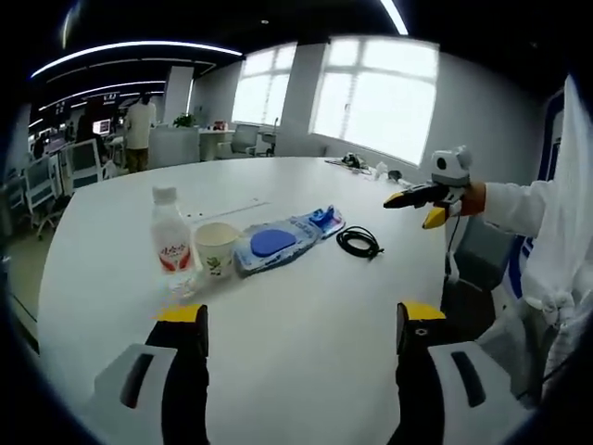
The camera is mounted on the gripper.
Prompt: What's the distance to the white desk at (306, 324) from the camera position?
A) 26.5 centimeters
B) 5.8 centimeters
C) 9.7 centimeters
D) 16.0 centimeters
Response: A)

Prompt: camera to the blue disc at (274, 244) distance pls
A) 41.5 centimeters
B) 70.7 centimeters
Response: A)

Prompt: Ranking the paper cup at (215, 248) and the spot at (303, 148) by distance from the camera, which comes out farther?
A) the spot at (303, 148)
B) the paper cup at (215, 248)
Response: A)

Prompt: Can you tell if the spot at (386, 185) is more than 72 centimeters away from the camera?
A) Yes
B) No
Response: A)

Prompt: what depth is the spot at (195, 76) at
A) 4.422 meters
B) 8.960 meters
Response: A)

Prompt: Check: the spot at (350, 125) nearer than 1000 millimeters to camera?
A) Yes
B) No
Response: B)

